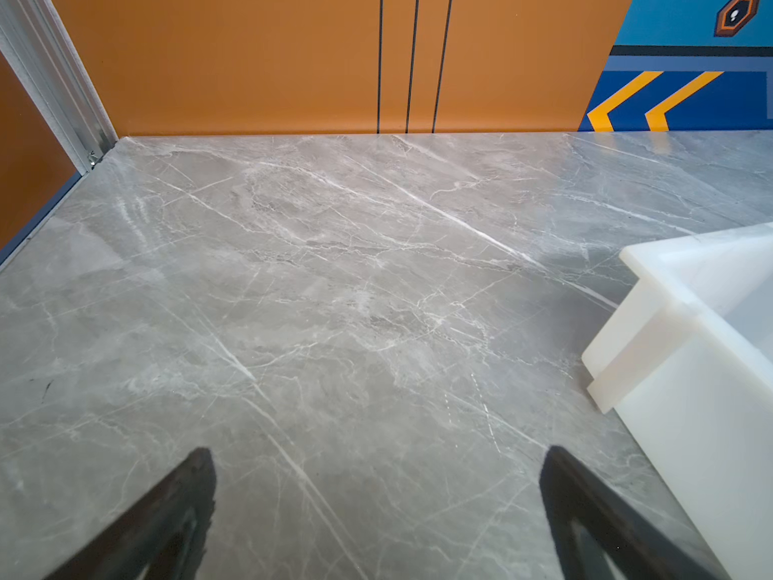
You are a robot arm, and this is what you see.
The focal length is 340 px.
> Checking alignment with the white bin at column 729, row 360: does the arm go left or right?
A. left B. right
B. right
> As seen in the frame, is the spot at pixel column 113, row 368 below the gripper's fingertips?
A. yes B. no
B. no
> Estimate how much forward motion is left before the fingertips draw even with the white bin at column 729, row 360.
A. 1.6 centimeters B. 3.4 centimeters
B. 3.4 centimeters
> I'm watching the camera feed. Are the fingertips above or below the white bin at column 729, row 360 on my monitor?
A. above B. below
B. below
